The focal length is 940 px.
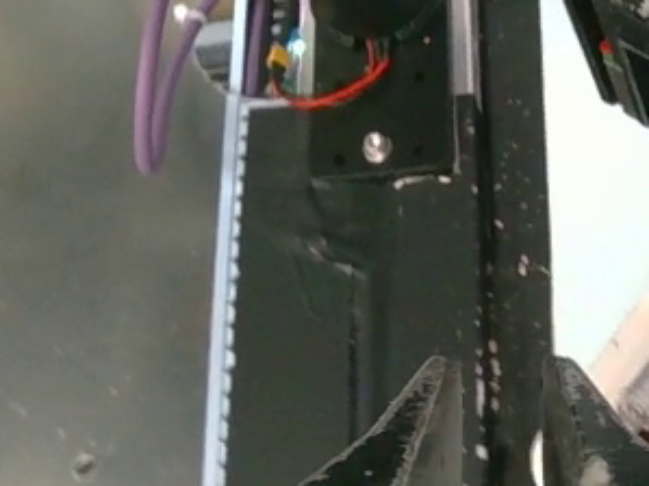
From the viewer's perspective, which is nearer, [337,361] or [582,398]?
[582,398]

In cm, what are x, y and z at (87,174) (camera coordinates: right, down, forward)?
(-11.9, -3.5, 51.6)

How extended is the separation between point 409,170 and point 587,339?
0.117 metres

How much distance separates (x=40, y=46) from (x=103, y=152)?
0.278 feet

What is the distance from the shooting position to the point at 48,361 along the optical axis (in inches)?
19.02

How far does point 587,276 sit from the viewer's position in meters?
0.408

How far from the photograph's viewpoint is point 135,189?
1.649ft

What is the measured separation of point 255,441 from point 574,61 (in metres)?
0.236

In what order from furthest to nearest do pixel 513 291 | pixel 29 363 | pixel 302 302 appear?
pixel 29 363 → pixel 302 302 → pixel 513 291

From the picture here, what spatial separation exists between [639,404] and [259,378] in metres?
0.286

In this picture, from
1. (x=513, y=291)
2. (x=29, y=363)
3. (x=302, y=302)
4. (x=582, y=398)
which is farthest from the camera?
(x=29, y=363)

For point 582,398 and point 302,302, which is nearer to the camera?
point 582,398

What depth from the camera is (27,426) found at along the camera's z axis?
1.556 feet

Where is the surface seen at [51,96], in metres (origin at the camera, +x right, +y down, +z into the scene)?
(-0.143, -0.079, 0.543)

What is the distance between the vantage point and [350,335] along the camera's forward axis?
43.6 cm

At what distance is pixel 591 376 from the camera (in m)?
0.186

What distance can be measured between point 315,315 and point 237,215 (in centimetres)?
7.0

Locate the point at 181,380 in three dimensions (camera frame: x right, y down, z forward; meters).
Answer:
(-0.064, 0.065, 0.456)

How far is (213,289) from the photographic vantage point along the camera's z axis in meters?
0.468

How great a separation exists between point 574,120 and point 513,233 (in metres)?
0.063

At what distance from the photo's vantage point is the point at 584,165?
427 millimetres

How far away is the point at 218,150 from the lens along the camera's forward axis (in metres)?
0.495
